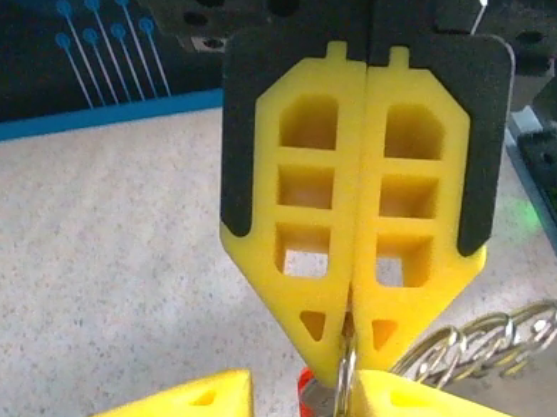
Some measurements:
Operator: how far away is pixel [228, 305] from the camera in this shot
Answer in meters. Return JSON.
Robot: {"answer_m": 0.414}
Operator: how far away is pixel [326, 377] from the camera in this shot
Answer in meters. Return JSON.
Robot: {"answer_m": 0.107}
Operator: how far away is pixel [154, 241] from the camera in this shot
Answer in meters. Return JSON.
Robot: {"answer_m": 0.490}
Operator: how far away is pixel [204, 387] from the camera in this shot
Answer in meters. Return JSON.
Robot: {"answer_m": 0.083}
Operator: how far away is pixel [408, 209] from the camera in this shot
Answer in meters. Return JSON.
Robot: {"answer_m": 0.110}
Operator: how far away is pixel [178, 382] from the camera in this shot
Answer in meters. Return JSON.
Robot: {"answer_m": 0.370}
